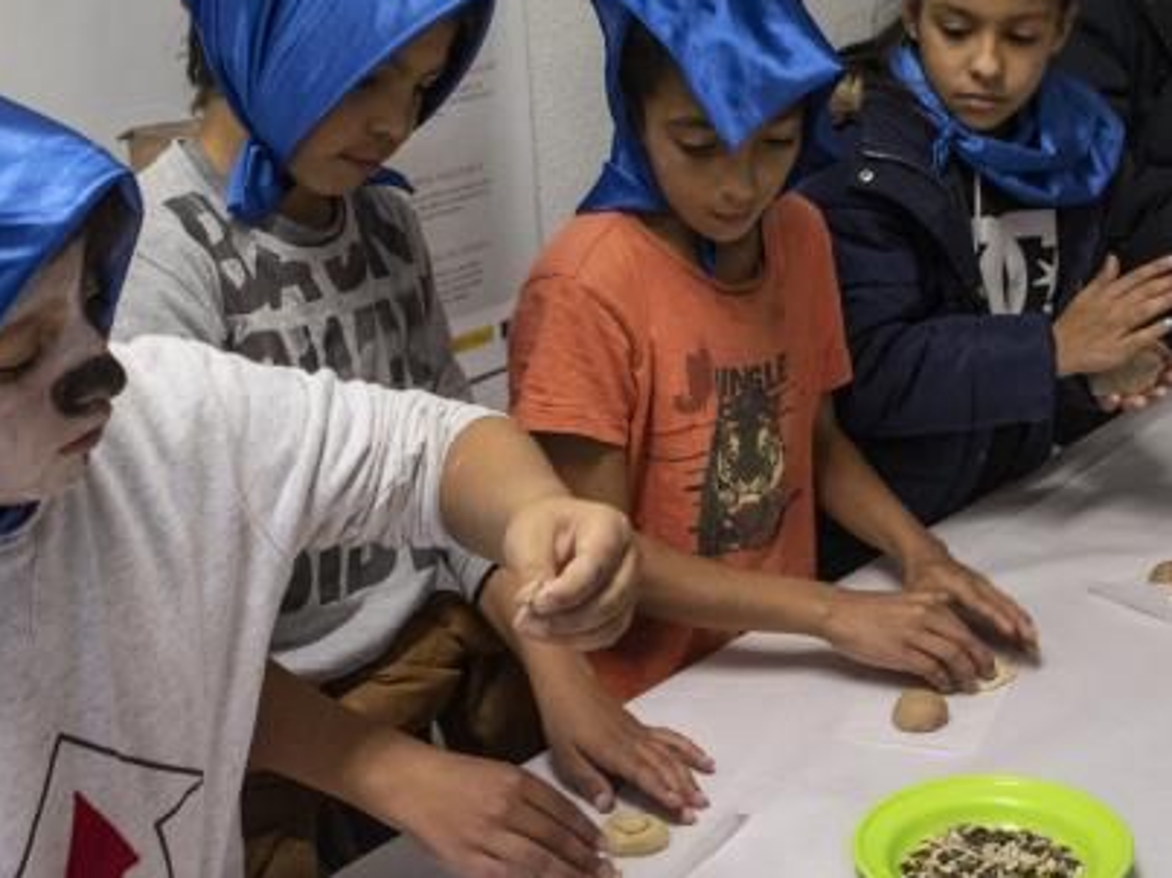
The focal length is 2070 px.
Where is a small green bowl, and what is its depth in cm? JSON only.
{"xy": [996, 812], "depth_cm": 122.7}
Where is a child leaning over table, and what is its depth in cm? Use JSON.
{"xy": [353, 303], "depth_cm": 153.1}
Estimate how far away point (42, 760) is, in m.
1.032
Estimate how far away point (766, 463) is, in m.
1.629
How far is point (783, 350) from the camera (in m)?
1.633
